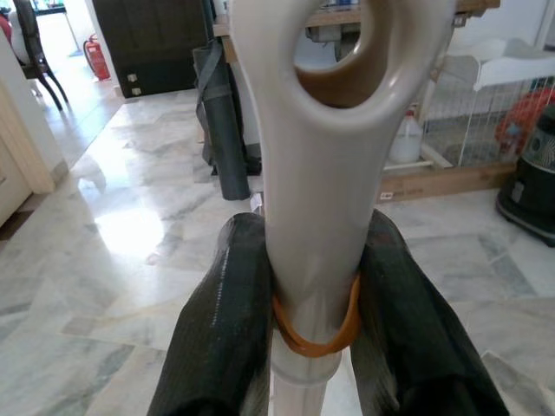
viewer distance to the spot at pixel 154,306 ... 112 centimeters
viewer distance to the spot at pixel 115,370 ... 95 centimeters
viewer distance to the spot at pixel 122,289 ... 119 centimeters
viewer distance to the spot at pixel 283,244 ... 7 centimeters
